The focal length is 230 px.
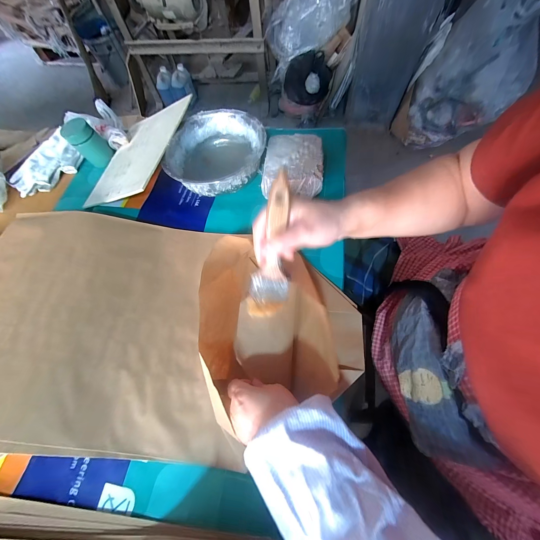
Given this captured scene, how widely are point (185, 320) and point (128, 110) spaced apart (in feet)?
8.339

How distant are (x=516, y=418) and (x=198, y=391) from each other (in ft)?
1.141

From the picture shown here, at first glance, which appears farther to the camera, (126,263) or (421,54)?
(421,54)

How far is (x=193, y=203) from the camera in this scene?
52.0 centimetres

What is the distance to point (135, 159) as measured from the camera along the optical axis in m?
0.527

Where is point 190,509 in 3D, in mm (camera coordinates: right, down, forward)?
(-101, 304, 296)

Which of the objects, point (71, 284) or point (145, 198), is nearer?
point (71, 284)

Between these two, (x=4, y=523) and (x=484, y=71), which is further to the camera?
(x=484, y=71)

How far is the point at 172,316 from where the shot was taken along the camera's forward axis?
1.278ft

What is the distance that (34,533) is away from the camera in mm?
299

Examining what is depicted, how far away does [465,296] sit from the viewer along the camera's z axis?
235mm

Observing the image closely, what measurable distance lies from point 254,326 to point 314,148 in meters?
0.376

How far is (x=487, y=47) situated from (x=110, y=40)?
2.517 m

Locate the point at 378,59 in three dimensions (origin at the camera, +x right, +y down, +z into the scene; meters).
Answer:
(0.508, -0.986, 1.089)

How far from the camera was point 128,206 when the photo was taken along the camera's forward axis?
1.726 ft

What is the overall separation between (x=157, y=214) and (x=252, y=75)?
1947mm

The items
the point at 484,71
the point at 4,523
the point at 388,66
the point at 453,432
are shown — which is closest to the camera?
the point at 453,432

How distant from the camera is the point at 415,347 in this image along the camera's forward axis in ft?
1.019

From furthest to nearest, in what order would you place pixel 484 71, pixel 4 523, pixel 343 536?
1. pixel 484 71
2. pixel 4 523
3. pixel 343 536

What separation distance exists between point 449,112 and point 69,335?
5.352 ft

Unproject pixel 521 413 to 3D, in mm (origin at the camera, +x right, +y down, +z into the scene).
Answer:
(191, 109, 177)

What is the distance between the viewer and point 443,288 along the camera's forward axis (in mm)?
320

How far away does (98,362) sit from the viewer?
1.115ft
